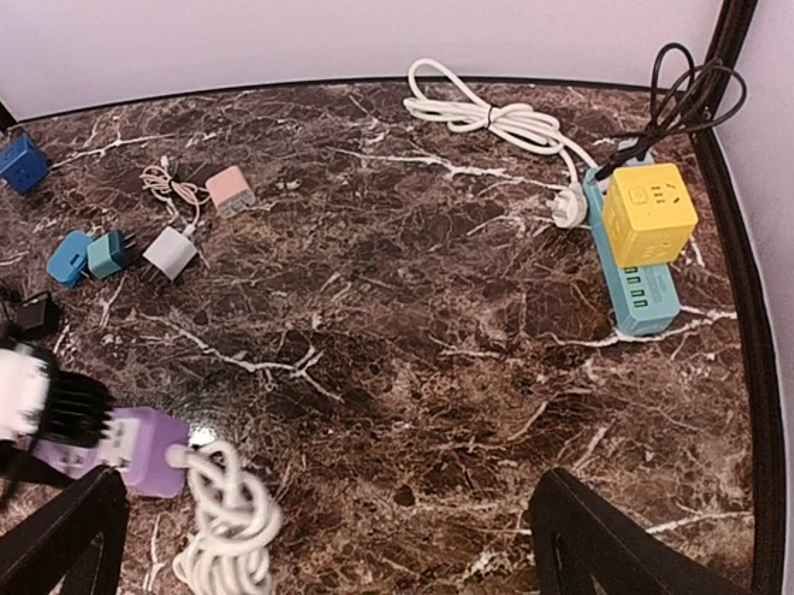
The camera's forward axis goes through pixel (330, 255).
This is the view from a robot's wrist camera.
> the fingertips are the origin. camera axes are x right, y down, z forward. where is the yellow plug adapter, in cm?
[23.9, -8.7, 21.5]
> Give the vector from the gripper fingertips to the blue power strip in cm, in the camera frame with x right, y down, z forward.
[25.4, -2.4, 24.4]
